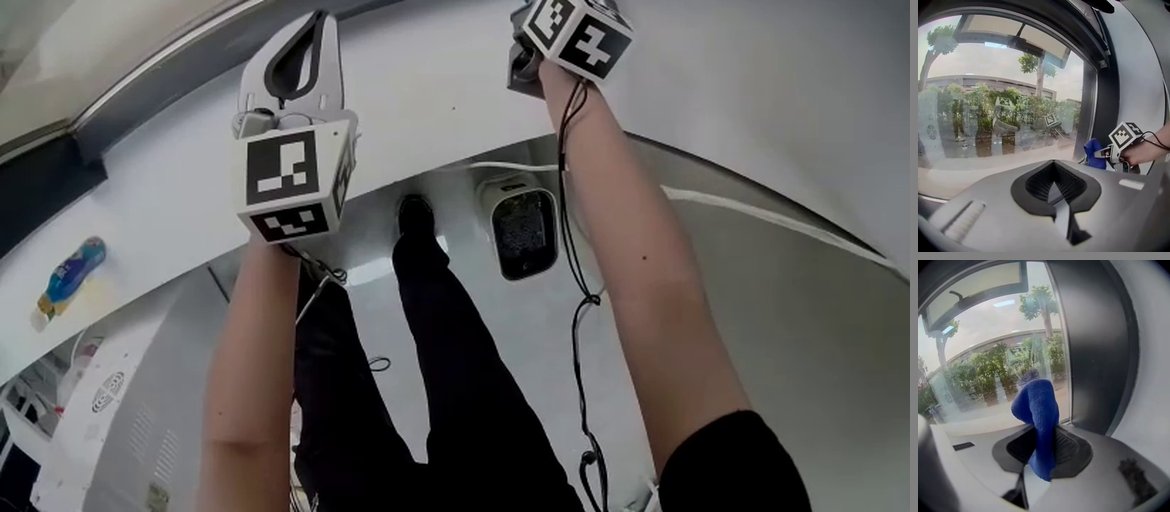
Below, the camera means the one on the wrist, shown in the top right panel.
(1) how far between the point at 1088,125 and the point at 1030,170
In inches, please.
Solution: 16.5 inches or so.
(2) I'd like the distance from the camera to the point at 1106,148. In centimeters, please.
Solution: About 19.7 centimeters.
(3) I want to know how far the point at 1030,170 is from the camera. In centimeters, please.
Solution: It's 7.5 centimeters away.
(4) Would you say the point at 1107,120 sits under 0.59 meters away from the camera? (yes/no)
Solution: Yes.
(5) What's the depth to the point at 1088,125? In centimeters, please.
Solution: The depth is 38.7 centimeters.
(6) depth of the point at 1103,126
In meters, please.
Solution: The camera is 0.324 meters from the point at 1103,126.
